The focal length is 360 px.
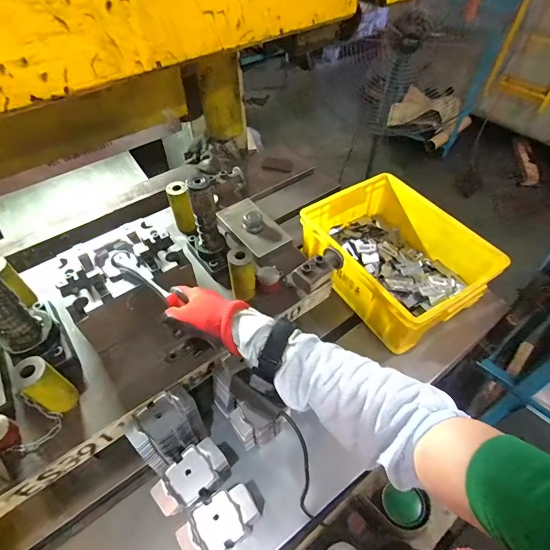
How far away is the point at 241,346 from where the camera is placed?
0.398 meters

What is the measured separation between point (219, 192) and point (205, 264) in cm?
19.2

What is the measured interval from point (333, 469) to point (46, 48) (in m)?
0.619

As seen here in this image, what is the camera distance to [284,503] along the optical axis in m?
0.537

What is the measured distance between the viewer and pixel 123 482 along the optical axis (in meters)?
0.572

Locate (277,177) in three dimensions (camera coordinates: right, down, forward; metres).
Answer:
(0.009, -0.304, 1.114)

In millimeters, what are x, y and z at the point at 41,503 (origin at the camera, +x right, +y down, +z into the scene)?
(-346, 338, 529)

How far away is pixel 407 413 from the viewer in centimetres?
34.2

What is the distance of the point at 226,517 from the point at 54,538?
0.308 meters

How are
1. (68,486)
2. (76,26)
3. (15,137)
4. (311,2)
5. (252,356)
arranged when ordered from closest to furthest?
1. (76,26)
2. (311,2)
3. (15,137)
4. (252,356)
5. (68,486)

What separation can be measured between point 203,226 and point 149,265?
0.118m

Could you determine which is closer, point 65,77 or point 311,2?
point 65,77

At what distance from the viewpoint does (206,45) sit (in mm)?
150

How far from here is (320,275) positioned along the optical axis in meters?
0.615

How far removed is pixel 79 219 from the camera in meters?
0.850

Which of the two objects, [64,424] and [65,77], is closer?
[65,77]

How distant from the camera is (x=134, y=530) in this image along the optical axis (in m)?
0.535

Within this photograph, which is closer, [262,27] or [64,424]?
[262,27]

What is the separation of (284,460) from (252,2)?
588mm

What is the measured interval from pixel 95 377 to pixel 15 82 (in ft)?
1.633

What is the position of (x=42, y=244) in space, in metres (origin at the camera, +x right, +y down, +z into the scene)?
(-0.528, -0.070, 0.812)

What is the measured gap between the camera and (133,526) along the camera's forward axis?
537 mm

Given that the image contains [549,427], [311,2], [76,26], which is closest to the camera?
[76,26]
